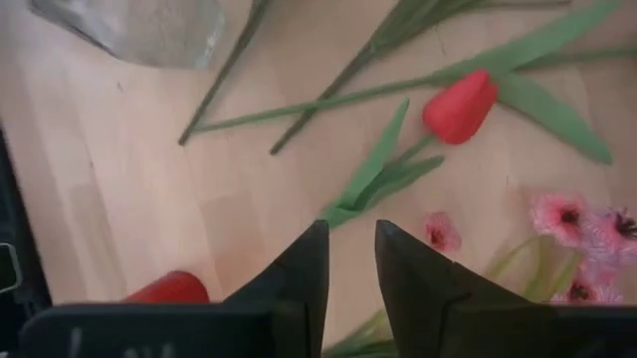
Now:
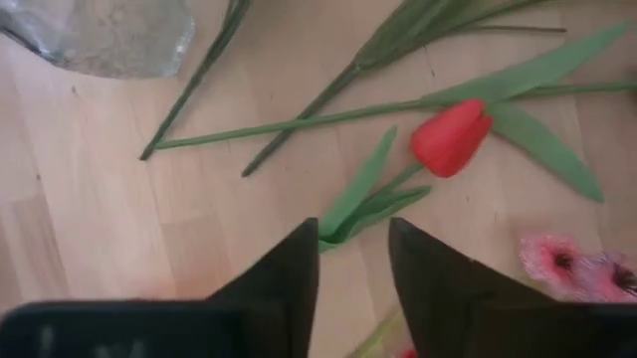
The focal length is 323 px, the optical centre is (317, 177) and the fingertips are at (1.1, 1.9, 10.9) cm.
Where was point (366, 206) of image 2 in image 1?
[383, 177]
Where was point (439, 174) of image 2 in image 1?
[451, 142]
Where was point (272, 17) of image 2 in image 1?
[291, 8]
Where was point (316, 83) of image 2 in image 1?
[334, 65]
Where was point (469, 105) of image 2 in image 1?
[475, 78]
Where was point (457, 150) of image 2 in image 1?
[466, 120]
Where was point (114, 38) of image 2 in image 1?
[160, 33]
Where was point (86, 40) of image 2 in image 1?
[137, 36]
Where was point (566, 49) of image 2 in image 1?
[568, 20]
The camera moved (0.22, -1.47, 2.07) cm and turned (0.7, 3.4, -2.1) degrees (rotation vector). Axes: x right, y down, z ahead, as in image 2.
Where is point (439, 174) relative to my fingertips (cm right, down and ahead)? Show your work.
Same point in image 1: (451, 142)
Lens distortion: small
Without the rotation = (451, 142) rotated by (-0.7, -3.4, 2.1) degrees = (430, 151)
Disparity in y = 151 − 174 = -23 px
Pixels from centre = 151 − 177 = -26 px
Depth = (focal length × move down − pixels from centre × move ahead) ÷ disparity = (323 × (-1.47) − (-26) × 2.07) ÷ (-23) = (-474.81 − (-53.82)) ÷ (-23) = -420.99 ÷ (-23) = 18.3 cm
Right of the camera = (x − centre x) × depth ÷ focal length = (439 − 317) × 18.3 ÷ 323 = 6.9 cm
Down from the camera = (y − centre y) × depth ÷ focal length = (174 − 177) × 18.3 ÷ 323 = -0.2 cm
Offset = (right, down, depth) − fingertips = (6.9, -0.2, 18.3) − (1.1, 1.9, 10.9) = (5.8, -2.1, 7.4) cm
If I closed now, would that point be between the fingertips? no
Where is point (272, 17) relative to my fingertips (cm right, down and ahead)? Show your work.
Same point in image 1: (291, 8)
Lens distortion: small
Without the rotation = (291, 8) rotated by (-0.7, -3.4, 2.1) degrees = (278, 11)
Disparity in x = 278 − 272 = 6 px, too small to triangulate
Depth by eye ≈ 20.6 cm
Right of the camera = (x − centre x) × depth ÷ focal length = (272 − 317) × 20.6 ÷ 323 = -2.9 cm
Down from the camera = (y − centre y) × depth ÷ focal length = (17 − 177) × 20.6 ÷ 323 = -10.2 cm
Offset = (right, down, depth) − fingertips = (-2.9, -10.2, 20.6) − (1.1, 1.9, 10.9) = (-4.0, -12.1, 9.7) cm
If I closed now, would that point be between the fingertips? no
